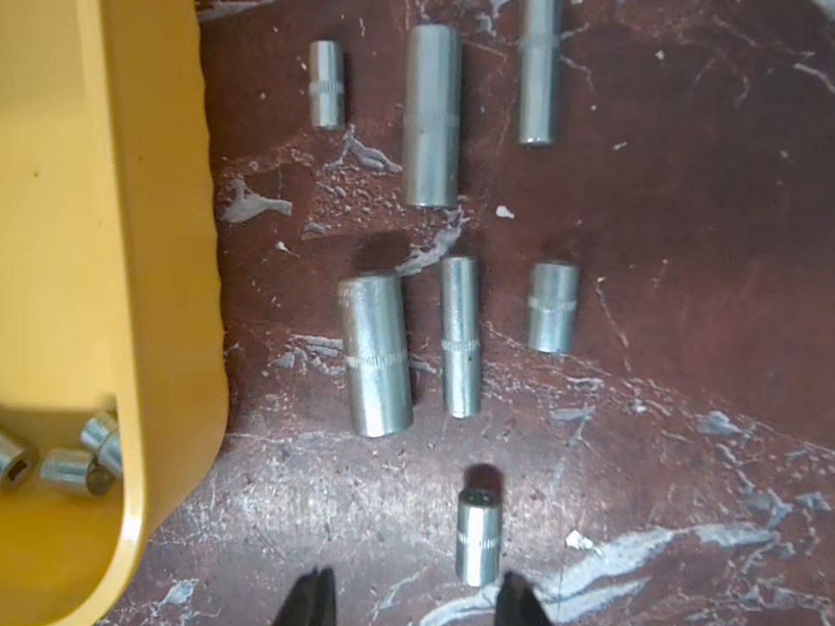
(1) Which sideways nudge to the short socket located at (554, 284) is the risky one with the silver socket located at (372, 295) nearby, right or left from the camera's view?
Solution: Left
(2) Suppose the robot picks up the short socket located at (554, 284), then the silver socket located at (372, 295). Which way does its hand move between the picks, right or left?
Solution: Left
